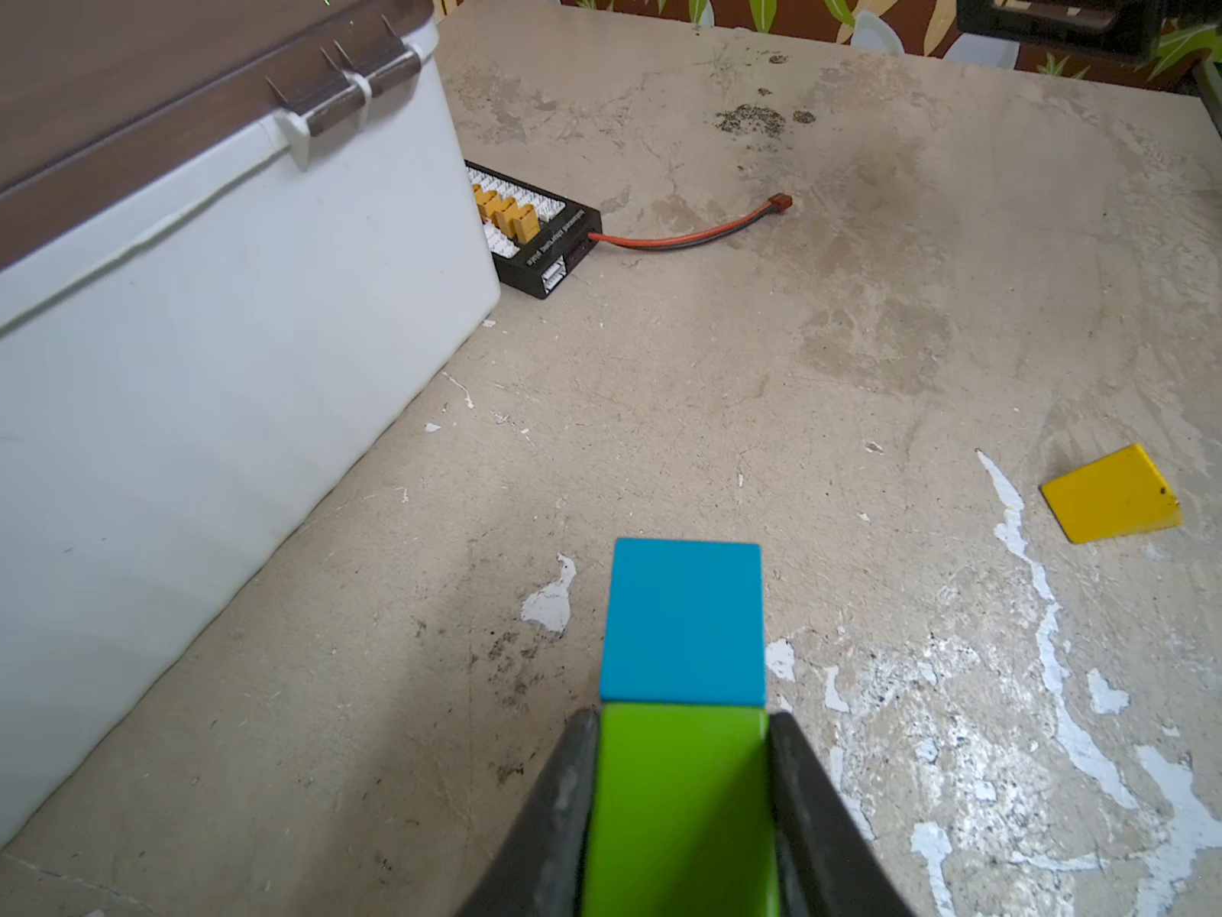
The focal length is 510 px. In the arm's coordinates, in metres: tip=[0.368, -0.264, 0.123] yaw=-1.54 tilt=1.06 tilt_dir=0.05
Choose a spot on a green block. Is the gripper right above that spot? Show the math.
Green block: pixel (682, 801)
Going straight down, the gripper lands at: (676, 750)
Error right in the picture ≈ 0.001 m
Error up in the picture ≈ -0.008 m
Picture right, in the arm's axes = (cos(yaw), sin(yaw)) = (cos(-1.54), sin(-1.54)) = (0.031, -1.000)
Picture up, in the arm's axes = (-sin(yaw), cos(yaw)) = (1.000, 0.031)
Move = error right × picture right + error up × picture up = 0.001 × (0.031, -1.000) + (-0.008) × (1.000, 0.031) = (-0.008, -0.001) m
Goal = tip + move = (0.368, -0.264) + (-0.008, -0.001) = (0.360, -0.265) m
Distance to move = √((-0.008)² + (-0.001)²) = 0.008 m
Lined up (within 0.02 m)? 0.008 < 0.02, so yes
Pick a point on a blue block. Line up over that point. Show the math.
Blue block: pixel (682, 623)
Going straight down, the gripper lands at: (676, 750)
Error right in the picture ≈ 0.001 m
Error up in the picture ≈ 0.019 m
Picture right, in the arm's axes = (cos(yaw), sin(yaw)) = (cos(-1.54), sin(-1.54)) = (0.031, -1.000)
Picture up, in the arm's axes = (-sin(yaw), cos(yaw)) = (1.000, 0.031)
Move = error right × picture right + error up × picture up = 0.001 × (0.031, -1.000) + 0.019 × (1.000, 0.031) = (0.019, 0.000) m
Goal = tip + move = (0.368, -0.264) + (0.019, 0.000) = (0.387, -0.264) m
Distance to move = √(0.019² + 0.000²) = 0.019 m
Lined up to begin with (within 0.02 m)? 0.019 < 0.02, so yes
